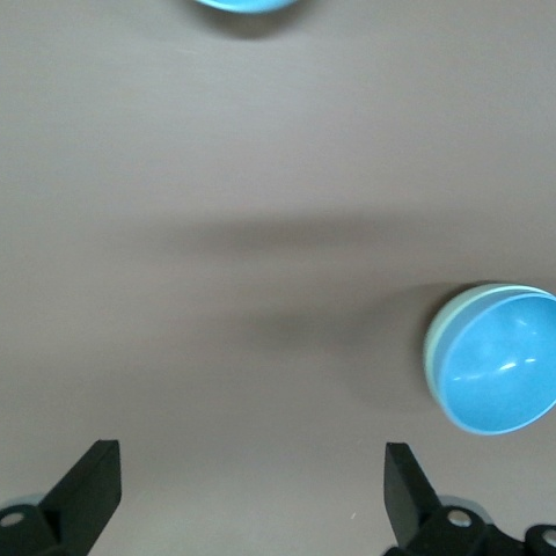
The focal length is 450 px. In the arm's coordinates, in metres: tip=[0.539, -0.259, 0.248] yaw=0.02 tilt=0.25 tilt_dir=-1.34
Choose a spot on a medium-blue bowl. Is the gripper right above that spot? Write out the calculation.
Medium-blue bowl: pixel (504, 342)
Spot straight below the gripper: (255, 259)
Offset right in the image ~ 0.234 m
Offset up in the image ~ -0.085 m
Image right, in the arm's axes = (cos(yaw), sin(yaw)) = (cos(0.02), sin(0.02)) = (1.000, 0.020)
Image up, in the arm's axes = (-sin(yaw), cos(yaw)) = (-0.020, 1.000)
Move = offset right * image right + offset up * image up = 0.234 * (1.000, 0.020) + (-0.085) * (-0.020, 1.000) = (0.236, -0.080) m
Target = tip + move = (0.539, -0.259) + (0.236, -0.080) = (0.775, -0.339) m
Length of the move = sqrt(0.236**2 + (-0.080)**2) = 0.249 m
Lined up (within 0.02 m)? 0.249 >= 0.02, so no
